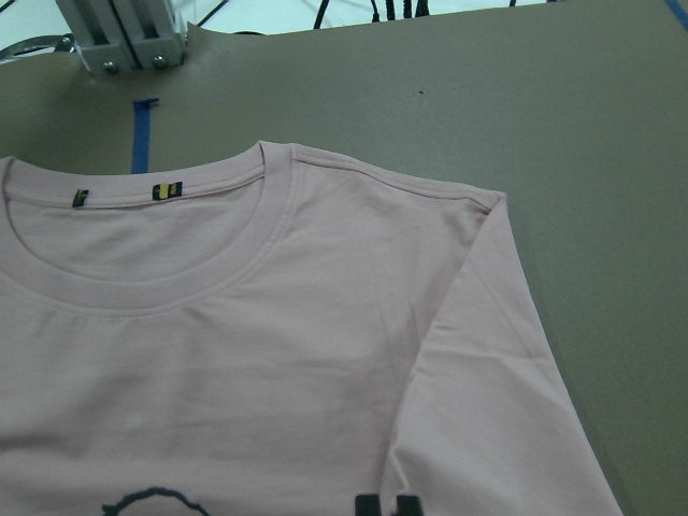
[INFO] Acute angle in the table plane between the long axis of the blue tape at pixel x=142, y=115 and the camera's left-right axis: 87°
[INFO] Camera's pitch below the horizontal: 61°
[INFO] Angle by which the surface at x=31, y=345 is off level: 1°
